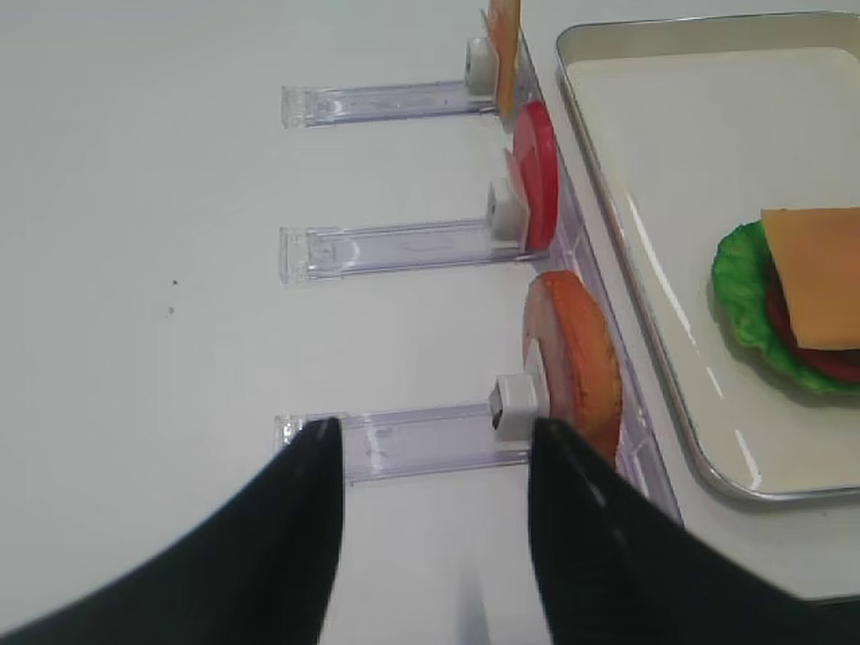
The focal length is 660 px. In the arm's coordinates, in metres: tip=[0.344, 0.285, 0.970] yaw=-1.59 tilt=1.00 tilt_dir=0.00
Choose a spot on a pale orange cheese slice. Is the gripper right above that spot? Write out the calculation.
Pale orange cheese slice: at (813, 242)
Going straight down, the gripper lands at: (449, 635)
Error right in the image ≈ 0.195 m
Error up in the image ≈ 0.175 m
Image right, in the arm's axes = (cos(yaw), sin(yaw)) = (cos(-1.59), sin(-1.59)) = (-0.019, -1.000)
Image up, in the arm's axes = (-sin(yaw), cos(yaw)) = (1.000, -0.019)
Move = error right × image right + error up × image up = 0.195 × (-0.019, -1.000) + 0.175 × (1.000, -0.019) = (0.171, -0.198) m
Target = tip + move = (0.344, 0.285) + (0.171, -0.198) = (0.515, 0.087) m
Length of the move = √(0.171² + (-0.198)²) = 0.262 m
Lined up (within 0.02 m)? 0.262 ≥ 0.02, so no
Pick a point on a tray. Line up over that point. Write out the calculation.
Tray: at (712, 121)
Going straight down, the gripper lands at: (449, 635)
Error right in the image ≈ 0.194 m
Error up in the image ≈ 0.322 m
Image right, in the arm's axes = (cos(yaw), sin(yaw)) = (cos(-1.59), sin(-1.59)) = (-0.019, -1.000)
Image up, in the arm's axes = (-sin(yaw), cos(yaw)) = (1.000, -0.019)
Move = error right × image right + error up × image up = 0.194 × (-0.019, -1.000) + 0.322 × (1.000, -0.019) = (0.318, -0.200) m
Target = tip + move = (0.344, 0.285) + (0.318, -0.200) = (0.662, 0.085) m
Length of the move = √(0.318² + (-0.200)²) = 0.376 m
Lined up before moving (within 0.02 m)? 0.376 ≥ 0.02, so no
